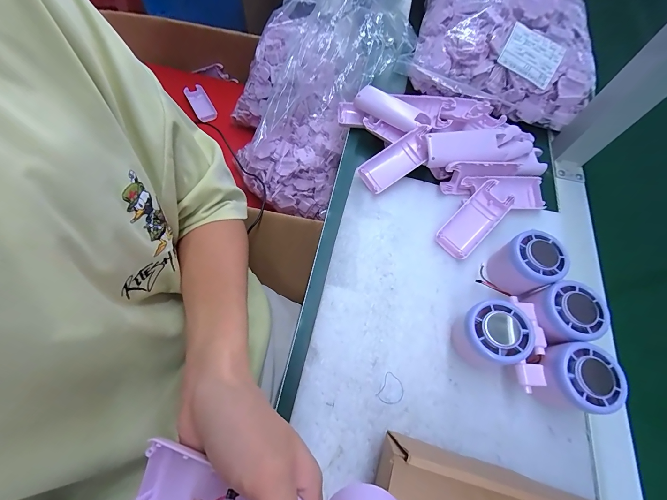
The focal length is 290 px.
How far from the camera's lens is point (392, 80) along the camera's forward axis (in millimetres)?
465

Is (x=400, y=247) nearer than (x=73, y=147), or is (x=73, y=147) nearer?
(x=73, y=147)

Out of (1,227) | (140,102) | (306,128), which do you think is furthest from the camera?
(306,128)

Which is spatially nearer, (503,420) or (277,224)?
(503,420)

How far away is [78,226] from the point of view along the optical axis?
0.552 ft

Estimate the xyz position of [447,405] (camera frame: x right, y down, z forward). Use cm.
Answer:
(10.8, 14.8, 28.0)

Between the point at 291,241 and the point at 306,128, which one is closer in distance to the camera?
the point at 291,241

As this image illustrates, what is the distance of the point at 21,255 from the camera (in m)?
0.14

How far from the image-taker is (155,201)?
22.8 centimetres

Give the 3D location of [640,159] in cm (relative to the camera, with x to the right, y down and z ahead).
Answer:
(56.5, -16.7, 54.3)

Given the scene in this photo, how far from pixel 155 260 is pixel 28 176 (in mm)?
106

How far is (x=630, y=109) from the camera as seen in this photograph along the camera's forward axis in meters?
0.35

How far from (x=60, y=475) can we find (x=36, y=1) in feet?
0.91

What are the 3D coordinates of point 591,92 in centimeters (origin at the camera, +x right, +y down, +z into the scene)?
(36.4, -22.2, 41.5)

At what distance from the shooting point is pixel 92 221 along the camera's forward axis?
0.18 metres

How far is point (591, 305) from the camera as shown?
269 mm

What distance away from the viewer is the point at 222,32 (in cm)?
64.7

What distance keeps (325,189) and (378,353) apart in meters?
0.30

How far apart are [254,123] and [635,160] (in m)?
0.74

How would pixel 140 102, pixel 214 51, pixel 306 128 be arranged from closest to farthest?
pixel 140 102 → pixel 306 128 → pixel 214 51

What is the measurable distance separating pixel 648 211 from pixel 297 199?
2.302 feet

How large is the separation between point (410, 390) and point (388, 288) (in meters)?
0.10

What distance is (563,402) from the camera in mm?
279
